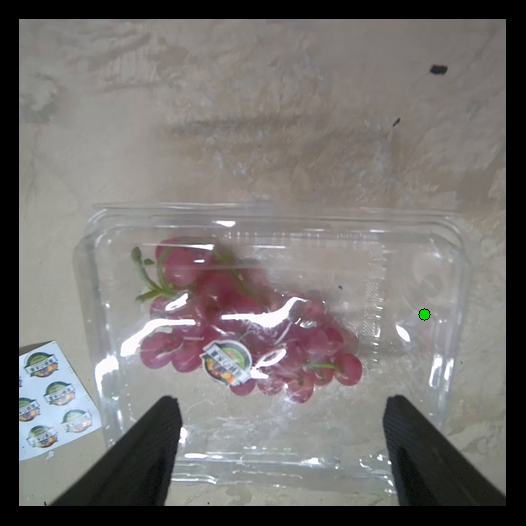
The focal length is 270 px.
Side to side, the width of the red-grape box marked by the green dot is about 27.1 cm.
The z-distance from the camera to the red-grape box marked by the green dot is 18.8 cm.
